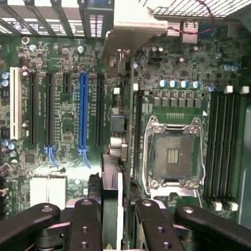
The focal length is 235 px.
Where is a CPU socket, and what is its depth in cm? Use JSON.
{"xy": [173, 156], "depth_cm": 30.0}
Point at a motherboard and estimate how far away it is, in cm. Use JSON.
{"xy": [60, 56], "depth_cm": 28.6}
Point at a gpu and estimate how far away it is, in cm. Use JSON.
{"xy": [112, 175], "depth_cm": 13.5}
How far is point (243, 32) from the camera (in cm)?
26.4
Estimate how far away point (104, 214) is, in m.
0.122
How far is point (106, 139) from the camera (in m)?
0.294
